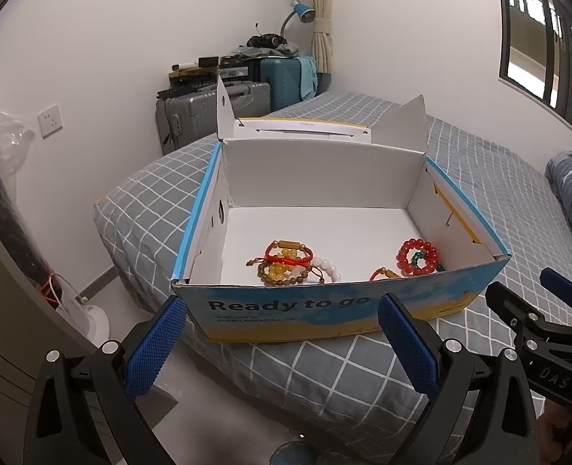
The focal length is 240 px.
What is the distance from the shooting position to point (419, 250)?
33.7 centimetres

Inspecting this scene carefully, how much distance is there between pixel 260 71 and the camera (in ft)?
2.984

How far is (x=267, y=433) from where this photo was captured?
54.3 centimetres

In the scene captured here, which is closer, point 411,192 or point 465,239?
point 465,239

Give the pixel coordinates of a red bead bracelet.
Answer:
(417, 257)

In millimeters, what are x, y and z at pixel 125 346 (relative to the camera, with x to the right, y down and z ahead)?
(-58, 42, 65)

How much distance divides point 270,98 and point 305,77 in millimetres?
281

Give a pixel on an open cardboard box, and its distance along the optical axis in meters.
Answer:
(333, 315), 0.191 meters

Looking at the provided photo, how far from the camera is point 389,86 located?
1.046 meters

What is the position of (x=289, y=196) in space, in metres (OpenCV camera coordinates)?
(0.005, -0.057, 0.380)

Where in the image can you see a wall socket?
[50,119]

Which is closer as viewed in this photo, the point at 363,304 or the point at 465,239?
the point at 363,304

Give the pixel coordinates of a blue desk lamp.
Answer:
(302, 11)

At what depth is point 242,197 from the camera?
372mm

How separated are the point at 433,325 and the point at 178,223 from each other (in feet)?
1.303

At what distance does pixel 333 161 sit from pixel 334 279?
6.80 inches

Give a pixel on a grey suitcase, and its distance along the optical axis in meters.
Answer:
(205,109), 0.698 meters

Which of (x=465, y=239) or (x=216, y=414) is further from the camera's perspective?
(x=216, y=414)

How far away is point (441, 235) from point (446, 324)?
13.7 centimetres

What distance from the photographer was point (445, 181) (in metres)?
0.292

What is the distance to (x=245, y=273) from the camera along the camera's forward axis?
0.961 ft

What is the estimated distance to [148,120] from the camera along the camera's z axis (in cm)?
76.2
